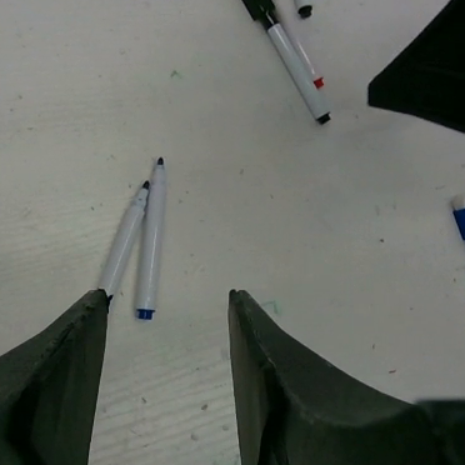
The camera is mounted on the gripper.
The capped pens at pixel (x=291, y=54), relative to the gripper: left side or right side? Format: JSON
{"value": "right"}
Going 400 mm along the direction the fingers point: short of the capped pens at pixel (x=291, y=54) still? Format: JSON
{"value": false}
